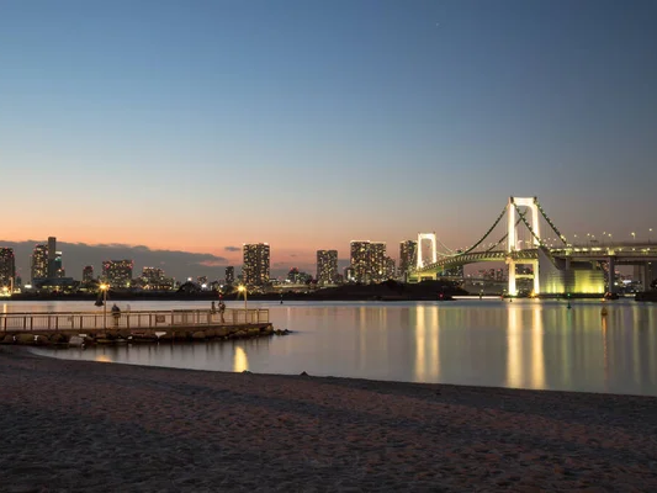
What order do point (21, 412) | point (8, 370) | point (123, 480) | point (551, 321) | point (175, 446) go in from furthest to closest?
1. point (551, 321)
2. point (8, 370)
3. point (21, 412)
4. point (175, 446)
5. point (123, 480)

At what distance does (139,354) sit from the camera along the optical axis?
31.3 m

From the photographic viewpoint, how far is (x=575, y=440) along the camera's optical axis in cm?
934

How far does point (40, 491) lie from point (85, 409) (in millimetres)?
4532

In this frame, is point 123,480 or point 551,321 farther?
point 551,321

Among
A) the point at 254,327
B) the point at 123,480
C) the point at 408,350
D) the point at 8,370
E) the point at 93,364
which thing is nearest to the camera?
the point at 123,480

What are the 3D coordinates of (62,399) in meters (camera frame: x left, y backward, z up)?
(4.47, -11.27, -2.58)

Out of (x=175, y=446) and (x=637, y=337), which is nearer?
(x=175, y=446)

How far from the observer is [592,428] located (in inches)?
417

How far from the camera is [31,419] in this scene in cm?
929

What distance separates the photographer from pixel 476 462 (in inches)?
298

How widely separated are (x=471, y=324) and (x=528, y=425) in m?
53.4

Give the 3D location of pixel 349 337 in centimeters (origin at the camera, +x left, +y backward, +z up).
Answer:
(-144, -4686, -628)

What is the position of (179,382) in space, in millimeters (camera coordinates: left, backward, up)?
(3329, -15029, -3043)

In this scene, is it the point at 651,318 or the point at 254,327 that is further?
the point at 651,318

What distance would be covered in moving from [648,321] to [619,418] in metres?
57.6

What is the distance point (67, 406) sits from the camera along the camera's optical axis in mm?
10611

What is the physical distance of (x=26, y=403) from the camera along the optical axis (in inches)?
421

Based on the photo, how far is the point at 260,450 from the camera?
792 cm

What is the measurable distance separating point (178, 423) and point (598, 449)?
18.4 ft

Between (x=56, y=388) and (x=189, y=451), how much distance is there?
619 centimetres

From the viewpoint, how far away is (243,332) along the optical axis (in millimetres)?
42450

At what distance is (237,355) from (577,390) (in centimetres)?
1611
